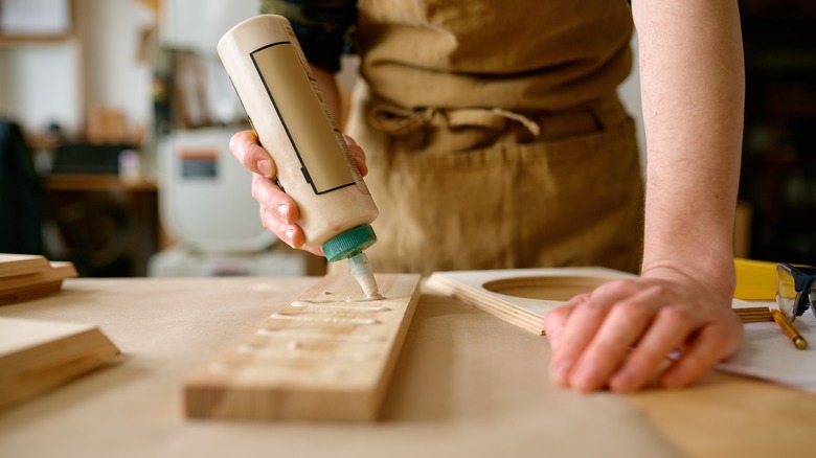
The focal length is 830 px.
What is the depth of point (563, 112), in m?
0.872
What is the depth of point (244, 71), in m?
0.592
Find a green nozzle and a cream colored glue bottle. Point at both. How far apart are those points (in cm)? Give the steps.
Green nozzle: at (349, 243), depth ≈ 58.3 cm
Cream colored glue bottle: at (301, 140), depth ≈ 59.2 cm
Difference across the image ≈ 8.1 cm
Depth difference = 59.2 - 58.3 = 0.9 cm
Straight-line distance = √(difference across the image² + depth difference²) = √(8.1² + 0.9²) = 8.1 cm
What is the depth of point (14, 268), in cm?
65.8
